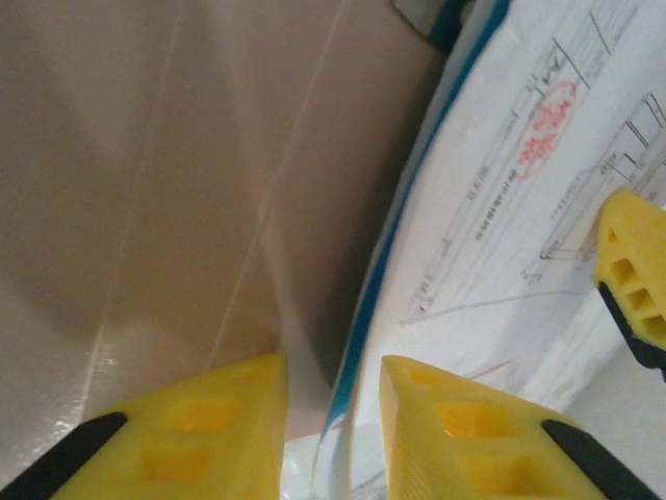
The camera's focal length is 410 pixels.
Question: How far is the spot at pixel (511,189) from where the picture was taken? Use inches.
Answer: The depth is 4.4 inches.

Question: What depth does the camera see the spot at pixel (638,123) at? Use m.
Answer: Depth: 0.139 metres.

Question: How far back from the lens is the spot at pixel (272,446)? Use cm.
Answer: Roughly 7.8 centimetres from the viewpoint.

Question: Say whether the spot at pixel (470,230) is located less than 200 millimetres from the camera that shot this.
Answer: Yes.

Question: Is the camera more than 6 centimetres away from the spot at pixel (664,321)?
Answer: Yes.

